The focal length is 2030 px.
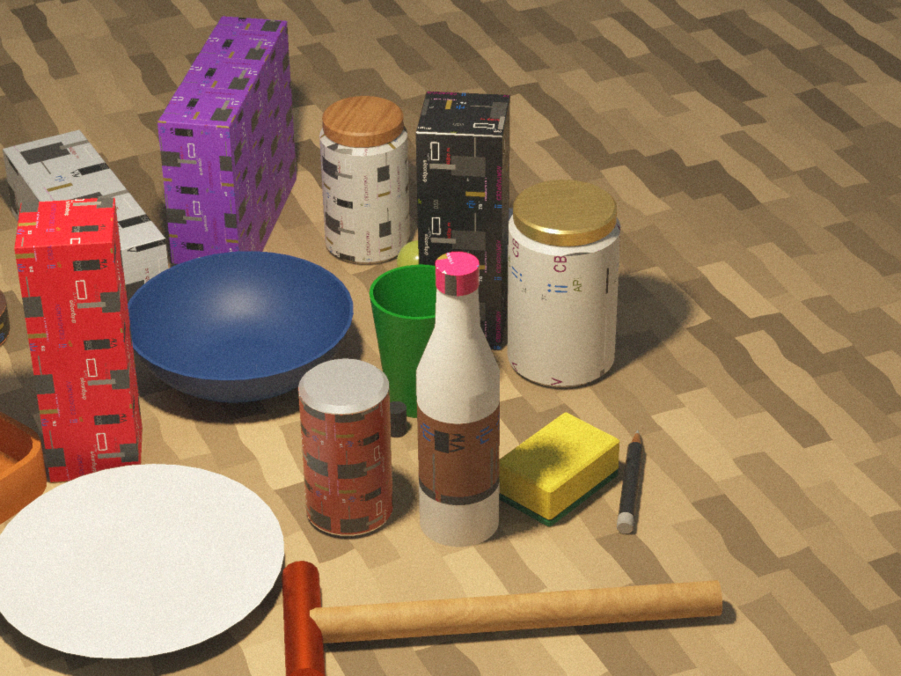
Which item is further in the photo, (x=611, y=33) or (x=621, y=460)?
(x=611, y=33)

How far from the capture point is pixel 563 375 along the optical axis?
1.661m

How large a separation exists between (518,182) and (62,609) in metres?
0.694

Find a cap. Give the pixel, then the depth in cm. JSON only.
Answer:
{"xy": [398, 419], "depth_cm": 161.1}

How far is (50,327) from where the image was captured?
4.907ft

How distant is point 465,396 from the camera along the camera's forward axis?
1.434 m

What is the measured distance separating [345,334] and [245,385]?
0.322ft

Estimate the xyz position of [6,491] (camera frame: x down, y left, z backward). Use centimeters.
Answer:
(11.6, 33.4, -153.0)

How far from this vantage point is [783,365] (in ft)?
5.570

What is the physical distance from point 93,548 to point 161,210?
19.24 inches

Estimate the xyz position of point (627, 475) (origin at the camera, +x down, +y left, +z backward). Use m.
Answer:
(0.106, -0.136, -1.561)

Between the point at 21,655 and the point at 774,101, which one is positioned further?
the point at 774,101

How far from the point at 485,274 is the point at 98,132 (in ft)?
1.793

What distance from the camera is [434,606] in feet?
4.665

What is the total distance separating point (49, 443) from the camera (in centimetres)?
155.5

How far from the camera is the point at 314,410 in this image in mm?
1459

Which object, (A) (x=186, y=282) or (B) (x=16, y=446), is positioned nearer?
(B) (x=16, y=446)

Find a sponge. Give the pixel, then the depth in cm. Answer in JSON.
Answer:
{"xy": [558, 468], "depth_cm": 153.0}

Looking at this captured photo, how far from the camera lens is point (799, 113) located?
2055 millimetres
